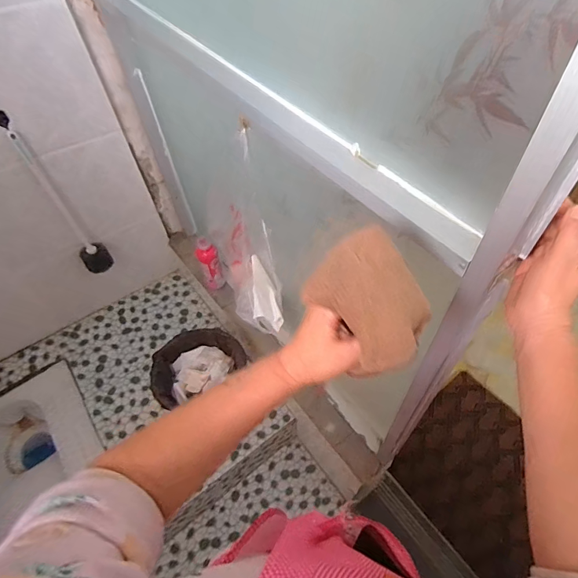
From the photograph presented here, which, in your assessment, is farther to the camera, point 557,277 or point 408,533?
point 408,533

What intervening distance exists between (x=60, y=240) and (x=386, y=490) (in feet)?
4.325

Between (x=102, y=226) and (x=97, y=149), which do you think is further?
(x=102, y=226)

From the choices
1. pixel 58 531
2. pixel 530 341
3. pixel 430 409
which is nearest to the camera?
pixel 58 531

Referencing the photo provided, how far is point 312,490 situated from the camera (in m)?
1.285

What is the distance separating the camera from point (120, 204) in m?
1.292

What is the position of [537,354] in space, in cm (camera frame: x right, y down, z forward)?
(21.3, 5.6, 30.2)

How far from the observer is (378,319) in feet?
0.913

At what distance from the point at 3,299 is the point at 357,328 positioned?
1354mm

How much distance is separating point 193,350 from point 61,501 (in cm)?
87.4

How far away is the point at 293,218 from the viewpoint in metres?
0.708

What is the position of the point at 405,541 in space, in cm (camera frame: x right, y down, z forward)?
(35.9, 76.8, 111.6)

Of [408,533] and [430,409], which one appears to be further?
[430,409]

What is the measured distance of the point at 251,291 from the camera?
0.874 m

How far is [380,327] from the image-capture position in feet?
0.910

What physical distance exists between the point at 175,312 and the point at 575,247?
1.361 metres

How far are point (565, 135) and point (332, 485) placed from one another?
1.336 metres

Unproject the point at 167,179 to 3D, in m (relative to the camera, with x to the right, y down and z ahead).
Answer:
(-0.394, -0.361, 1.314)

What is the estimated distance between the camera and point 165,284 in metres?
1.569

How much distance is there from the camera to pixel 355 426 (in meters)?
1.024

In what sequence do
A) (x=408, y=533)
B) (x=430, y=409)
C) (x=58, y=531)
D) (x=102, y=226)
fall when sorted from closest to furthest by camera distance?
(x=58, y=531), (x=408, y=533), (x=102, y=226), (x=430, y=409)

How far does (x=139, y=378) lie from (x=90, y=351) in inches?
8.50

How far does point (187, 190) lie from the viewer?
4.465 feet
